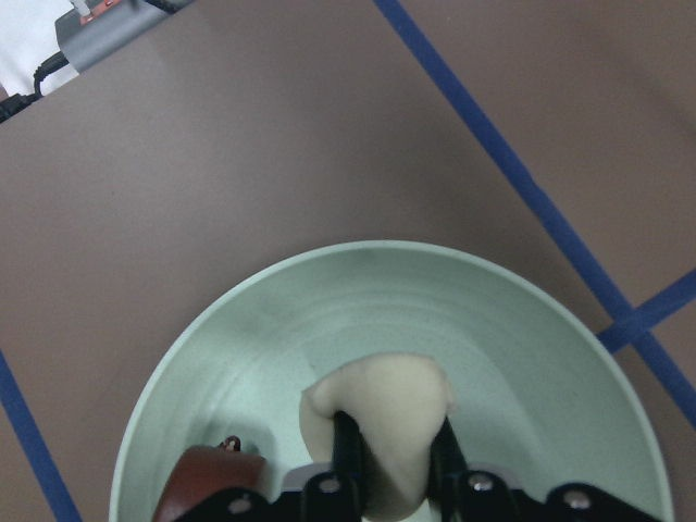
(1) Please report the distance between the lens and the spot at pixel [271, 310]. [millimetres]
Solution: 211
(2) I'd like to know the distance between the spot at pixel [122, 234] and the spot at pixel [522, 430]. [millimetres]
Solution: 198
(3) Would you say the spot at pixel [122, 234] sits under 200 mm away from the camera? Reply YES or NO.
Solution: NO
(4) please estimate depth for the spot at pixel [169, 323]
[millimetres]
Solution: 228
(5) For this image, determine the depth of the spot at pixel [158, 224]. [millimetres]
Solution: 237
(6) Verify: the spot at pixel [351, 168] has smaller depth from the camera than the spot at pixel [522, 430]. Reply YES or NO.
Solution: NO
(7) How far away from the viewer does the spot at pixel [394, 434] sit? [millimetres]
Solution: 143
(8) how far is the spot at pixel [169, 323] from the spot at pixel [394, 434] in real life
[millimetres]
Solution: 129
